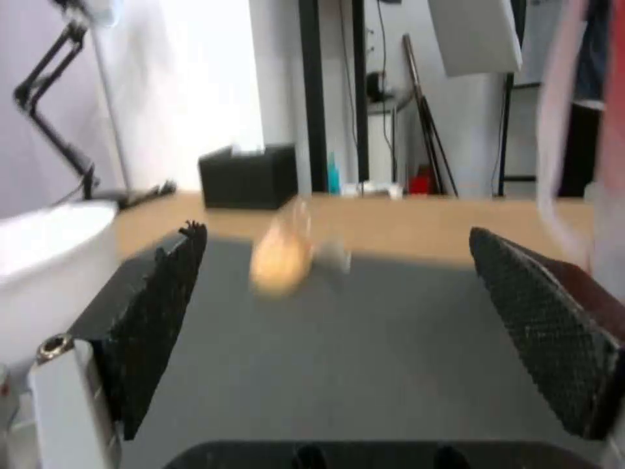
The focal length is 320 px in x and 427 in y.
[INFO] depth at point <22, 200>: 1137 mm
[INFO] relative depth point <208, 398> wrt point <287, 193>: -447 mm
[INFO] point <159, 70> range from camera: 890 mm
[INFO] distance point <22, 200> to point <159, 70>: 708 mm
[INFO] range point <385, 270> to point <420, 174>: 2523 mm
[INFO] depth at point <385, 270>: 457 mm
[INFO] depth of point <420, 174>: 2801 mm
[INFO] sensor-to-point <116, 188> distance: 1021 mm
